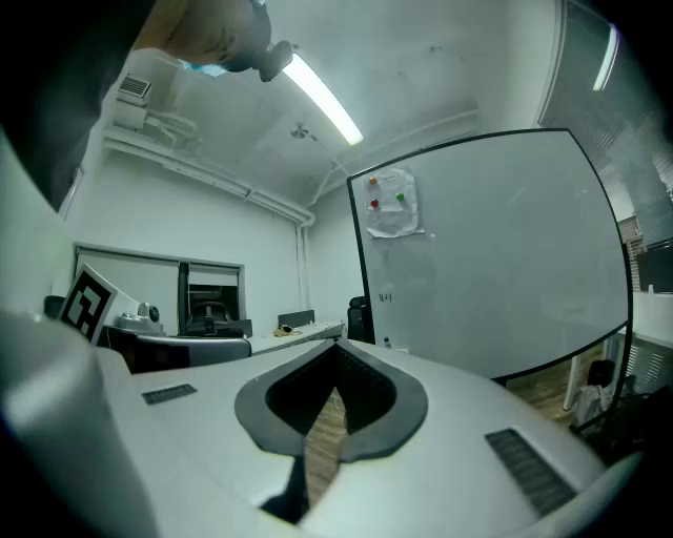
The surface at 337,144 is how far from the camera? Answer: ~2.24 metres
Looking at this photo, what's the depth of the surface at 217,147? Answer: ~1.74 metres
Work out how much farther the surface at 274,244 lies from the camera than the surface at 358,338 does. Answer: ~0.47 metres
Compare the depth of the surface at 349,207 and the surface at 262,138; which is closer to the camera? Answer: the surface at 262,138
Estimate the distance between the camera and the surface at 221,138. Answer: ~1.63 metres
How distant is the surface at 262,138 from the surface at 337,144? Answer: ~1.18 metres
